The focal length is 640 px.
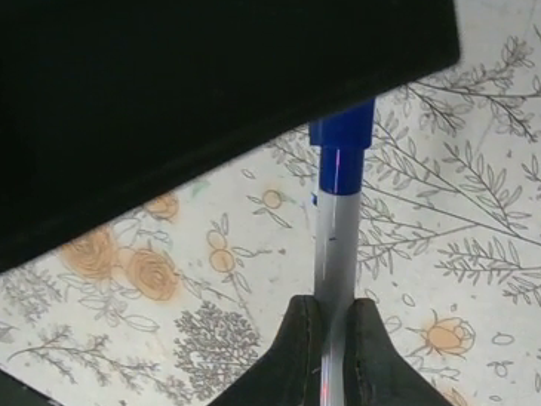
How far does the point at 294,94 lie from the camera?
8.5 cm

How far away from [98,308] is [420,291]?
17.5cm

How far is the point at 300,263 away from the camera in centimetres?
27.3

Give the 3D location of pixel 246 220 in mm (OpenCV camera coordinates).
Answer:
(-9, 8, 279)

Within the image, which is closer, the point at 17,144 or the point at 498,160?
the point at 17,144

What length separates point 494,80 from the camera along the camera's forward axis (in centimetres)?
21.2

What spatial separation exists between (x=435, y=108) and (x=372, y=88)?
0.144 meters

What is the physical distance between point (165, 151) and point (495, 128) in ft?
0.542

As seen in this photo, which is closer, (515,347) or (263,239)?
(515,347)

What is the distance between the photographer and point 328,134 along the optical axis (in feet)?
0.395

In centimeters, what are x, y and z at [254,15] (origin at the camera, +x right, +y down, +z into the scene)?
(-0.2, -2.3, 8.1)

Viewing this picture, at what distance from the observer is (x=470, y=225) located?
0.759 feet

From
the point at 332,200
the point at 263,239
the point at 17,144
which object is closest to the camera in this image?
the point at 17,144

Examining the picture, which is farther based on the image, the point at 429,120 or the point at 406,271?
the point at 406,271

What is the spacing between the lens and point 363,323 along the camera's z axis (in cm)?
11.9

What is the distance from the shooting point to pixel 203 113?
81mm

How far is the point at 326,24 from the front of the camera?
0.085 metres

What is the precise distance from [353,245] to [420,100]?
110 mm

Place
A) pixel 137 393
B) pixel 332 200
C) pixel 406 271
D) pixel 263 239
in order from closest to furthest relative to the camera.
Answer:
pixel 332 200 → pixel 406 271 → pixel 263 239 → pixel 137 393

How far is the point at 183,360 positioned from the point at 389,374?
244mm

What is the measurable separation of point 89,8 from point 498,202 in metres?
0.184

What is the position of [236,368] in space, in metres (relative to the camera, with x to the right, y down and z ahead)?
(-0.016, 0.080, 0.309)

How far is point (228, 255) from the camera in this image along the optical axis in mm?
289
